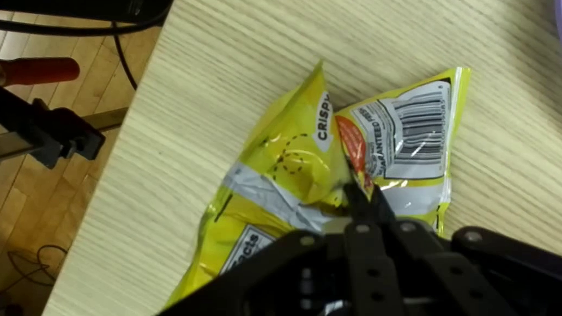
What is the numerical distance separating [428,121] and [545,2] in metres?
0.076

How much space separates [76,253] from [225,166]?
0.125 m

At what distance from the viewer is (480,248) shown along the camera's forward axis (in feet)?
0.368

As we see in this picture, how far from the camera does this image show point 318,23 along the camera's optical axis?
0.199 metres

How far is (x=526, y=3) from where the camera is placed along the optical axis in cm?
17.9

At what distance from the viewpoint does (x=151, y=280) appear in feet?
0.849

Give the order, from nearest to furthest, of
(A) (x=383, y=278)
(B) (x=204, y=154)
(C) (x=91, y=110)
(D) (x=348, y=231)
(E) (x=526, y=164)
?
1. (A) (x=383, y=278)
2. (D) (x=348, y=231)
3. (E) (x=526, y=164)
4. (B) (x=204, y=154)
5. (C) (x=91, y=110)

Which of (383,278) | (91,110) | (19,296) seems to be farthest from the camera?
(19,296)

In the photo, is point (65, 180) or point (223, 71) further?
point (65, 180)

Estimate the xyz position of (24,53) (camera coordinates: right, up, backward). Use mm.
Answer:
(-677, 277, -1077)

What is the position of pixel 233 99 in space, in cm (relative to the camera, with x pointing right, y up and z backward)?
(-2.6, 3.1, -21.7)

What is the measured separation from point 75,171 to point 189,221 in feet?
3.370

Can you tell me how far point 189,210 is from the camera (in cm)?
24.0

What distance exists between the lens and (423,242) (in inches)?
4.55

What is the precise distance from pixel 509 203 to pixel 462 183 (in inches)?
1.02

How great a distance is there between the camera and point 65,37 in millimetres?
1039

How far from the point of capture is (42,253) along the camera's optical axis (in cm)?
122.9

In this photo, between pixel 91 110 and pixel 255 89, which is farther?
pixel 91 110

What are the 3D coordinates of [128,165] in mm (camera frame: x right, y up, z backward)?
(-91, -4, -240)

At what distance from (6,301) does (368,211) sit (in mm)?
1555

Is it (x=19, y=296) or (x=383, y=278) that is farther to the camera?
(x=19, y=296)

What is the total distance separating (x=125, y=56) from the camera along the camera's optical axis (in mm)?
1019

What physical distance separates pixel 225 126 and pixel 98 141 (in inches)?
5.30
